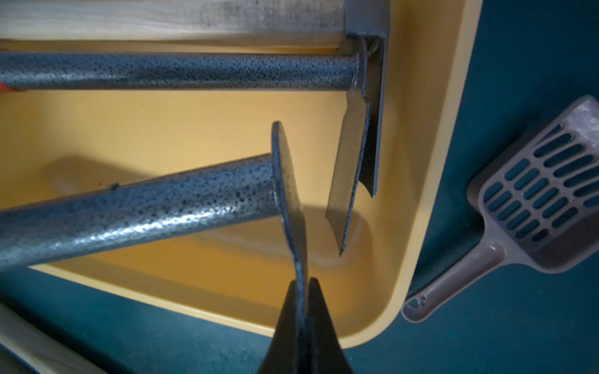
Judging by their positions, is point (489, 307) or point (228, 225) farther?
point (489, 307)

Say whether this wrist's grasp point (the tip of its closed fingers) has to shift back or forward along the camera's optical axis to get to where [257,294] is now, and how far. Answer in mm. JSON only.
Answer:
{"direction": "forward", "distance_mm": 62}

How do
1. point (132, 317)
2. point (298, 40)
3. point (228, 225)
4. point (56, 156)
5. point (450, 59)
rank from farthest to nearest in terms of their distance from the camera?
point (132, 317) → point (56, 156) → point (298, 40) → point (450, 59) → point (228, 225)

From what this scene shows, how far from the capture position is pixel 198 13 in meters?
0.13

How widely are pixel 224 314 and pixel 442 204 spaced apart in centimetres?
19.0

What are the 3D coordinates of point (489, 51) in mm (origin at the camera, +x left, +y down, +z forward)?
(-146, -92, 160)

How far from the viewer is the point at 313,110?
0.589 feet

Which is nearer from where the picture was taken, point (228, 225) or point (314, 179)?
point (228, 225)

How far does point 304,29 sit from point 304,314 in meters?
0.15

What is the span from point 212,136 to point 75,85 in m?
0.09

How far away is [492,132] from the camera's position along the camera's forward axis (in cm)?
16.7

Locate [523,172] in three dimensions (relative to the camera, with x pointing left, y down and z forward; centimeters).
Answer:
(-17.0, -0.6, 15.8)

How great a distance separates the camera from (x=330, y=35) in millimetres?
135

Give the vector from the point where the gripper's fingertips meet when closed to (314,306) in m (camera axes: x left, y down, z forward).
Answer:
(-0.006, -0.005, -0.014)

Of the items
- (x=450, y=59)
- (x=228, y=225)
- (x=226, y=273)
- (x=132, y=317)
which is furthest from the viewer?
(x=132, y=317)

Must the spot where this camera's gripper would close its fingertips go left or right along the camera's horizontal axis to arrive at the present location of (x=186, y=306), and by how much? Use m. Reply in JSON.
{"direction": "left", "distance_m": 0.077}

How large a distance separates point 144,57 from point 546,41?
0.904 feet

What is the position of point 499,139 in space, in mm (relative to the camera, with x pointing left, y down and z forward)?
(-161, -31, 167)

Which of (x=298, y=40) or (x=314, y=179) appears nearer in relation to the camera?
(x=298, y=40)

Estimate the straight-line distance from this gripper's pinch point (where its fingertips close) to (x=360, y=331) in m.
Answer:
0.07

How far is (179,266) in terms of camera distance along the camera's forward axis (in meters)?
0.17

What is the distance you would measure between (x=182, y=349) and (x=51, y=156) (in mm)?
233

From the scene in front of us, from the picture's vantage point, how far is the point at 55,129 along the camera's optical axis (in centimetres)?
20.0

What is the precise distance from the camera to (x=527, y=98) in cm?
16.0

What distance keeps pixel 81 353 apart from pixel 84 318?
5.0 cm

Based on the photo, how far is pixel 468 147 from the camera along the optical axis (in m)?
0.17

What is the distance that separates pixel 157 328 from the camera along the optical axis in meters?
0.24
